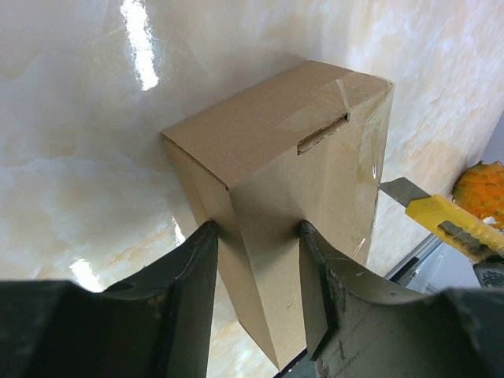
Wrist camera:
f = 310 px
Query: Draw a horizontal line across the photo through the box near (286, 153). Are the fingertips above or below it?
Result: Below.
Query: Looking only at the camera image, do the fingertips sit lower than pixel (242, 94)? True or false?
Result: True.
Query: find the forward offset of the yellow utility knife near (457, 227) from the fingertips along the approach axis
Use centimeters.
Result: 0.7 cm.
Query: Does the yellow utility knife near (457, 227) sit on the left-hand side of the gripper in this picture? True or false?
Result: False.
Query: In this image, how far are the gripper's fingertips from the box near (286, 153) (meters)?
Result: 0.053 m.
